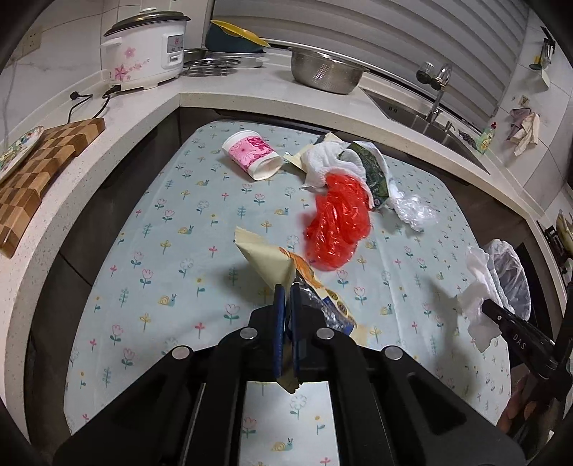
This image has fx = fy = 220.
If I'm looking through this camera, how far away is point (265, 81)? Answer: 53.6 cm.
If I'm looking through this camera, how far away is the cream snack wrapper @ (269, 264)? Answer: 16.1 cm.
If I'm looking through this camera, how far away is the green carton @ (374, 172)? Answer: 33.6 cm.
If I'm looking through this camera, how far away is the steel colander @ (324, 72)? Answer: 51.9 cm.
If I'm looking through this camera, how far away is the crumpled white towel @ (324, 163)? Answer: 33.3 cm.
